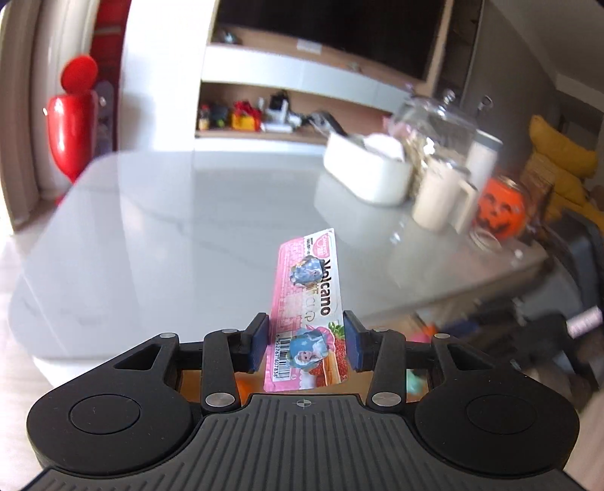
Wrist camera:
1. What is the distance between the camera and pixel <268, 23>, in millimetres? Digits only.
1264
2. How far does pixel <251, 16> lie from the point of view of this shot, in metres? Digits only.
1.201
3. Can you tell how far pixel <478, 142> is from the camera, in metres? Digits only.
0.484
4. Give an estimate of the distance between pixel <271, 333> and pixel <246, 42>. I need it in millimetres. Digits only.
1787
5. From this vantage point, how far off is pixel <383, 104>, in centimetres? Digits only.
177.1
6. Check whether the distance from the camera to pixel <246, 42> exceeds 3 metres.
no
